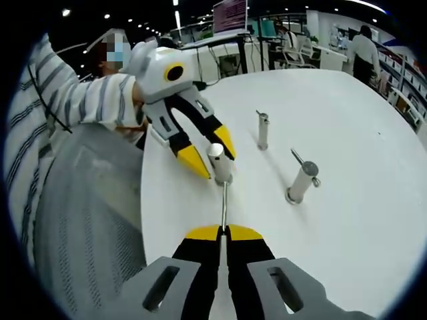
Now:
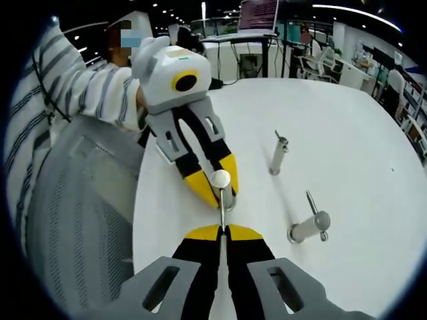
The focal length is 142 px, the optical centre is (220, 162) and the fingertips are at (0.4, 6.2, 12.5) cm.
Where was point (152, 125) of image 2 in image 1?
[148, 113]
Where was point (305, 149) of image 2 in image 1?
[289, 125]
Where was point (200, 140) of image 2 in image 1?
[193, 120]
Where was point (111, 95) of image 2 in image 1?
[109, 97]
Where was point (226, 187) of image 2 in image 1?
[221, 155]
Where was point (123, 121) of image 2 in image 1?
[122, 119]
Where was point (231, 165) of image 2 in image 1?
[224, 133]
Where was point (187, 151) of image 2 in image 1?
[178, 131]
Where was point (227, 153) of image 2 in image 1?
[218, 124]
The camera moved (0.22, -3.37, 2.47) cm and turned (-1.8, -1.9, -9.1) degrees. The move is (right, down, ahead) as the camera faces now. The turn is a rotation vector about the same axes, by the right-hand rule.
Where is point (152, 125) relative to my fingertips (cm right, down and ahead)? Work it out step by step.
Same point in image 1: (148, 113)
Lens distortion: too large to triangulate
Depth: about 14.2 cm
Right of the camera: about -7.7 cm
Down from the camera: about -4.3 cm
Offset = (right, down, depth) - fingertips = (-7.7, -4.3, 14.2) - (0.4, 6.2, 12.5) = (-8.1, -10.5, 1.7) cm
Between the fingers? no
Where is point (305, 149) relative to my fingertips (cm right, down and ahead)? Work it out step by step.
Same point in image 1: (289, 125)
Lens distortion: too large to triangulate
Depth: about 22.3 cm
Right of the camera: about 15.4 cm
Down from the camera: about -2.4 cm
Offset = (right, down, depth) - fingertips = (15.4, -2.4, 22.3) - (0.4, 6.2, 12.5) = (15.0, -8.6, 9.8) cm
Between the fingers? no
